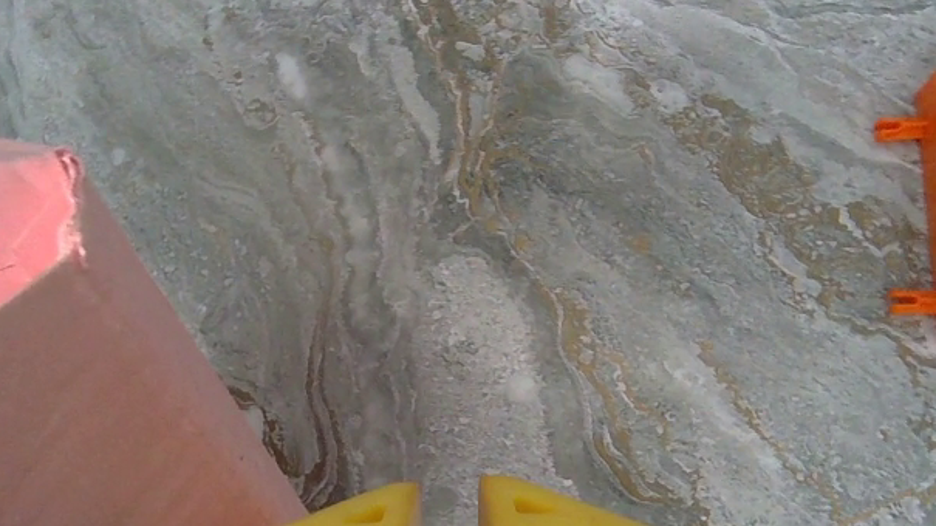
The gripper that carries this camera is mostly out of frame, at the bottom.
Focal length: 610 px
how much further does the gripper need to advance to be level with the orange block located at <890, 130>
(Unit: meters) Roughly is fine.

0.15 meters

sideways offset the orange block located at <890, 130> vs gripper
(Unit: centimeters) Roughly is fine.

right: 16 centimeters

